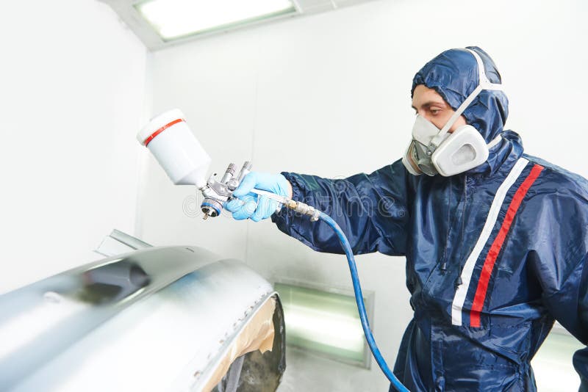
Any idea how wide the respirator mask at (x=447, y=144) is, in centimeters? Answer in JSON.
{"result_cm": 14.7}

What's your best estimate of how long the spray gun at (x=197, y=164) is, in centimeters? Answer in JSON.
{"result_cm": 32.6}

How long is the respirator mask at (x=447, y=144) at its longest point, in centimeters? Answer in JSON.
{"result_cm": 22.1}

